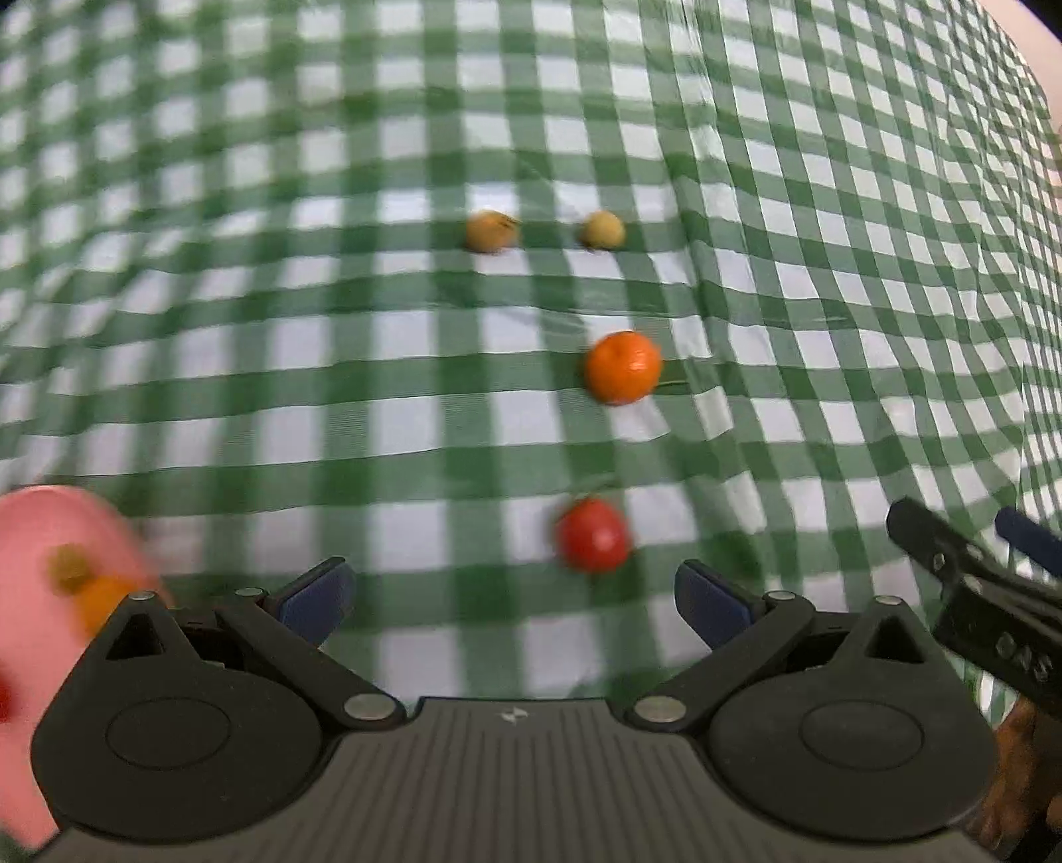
### Scanning the photo from top to bottom, do you reach the red tomato at (591, 532) after the orange fruit at (624, 364)?
yes

### If paint floods the photo upward from the bottom, does the red tomato at (591, 532) stay clear of it longer than the orange fruit at (624, 364)?
no

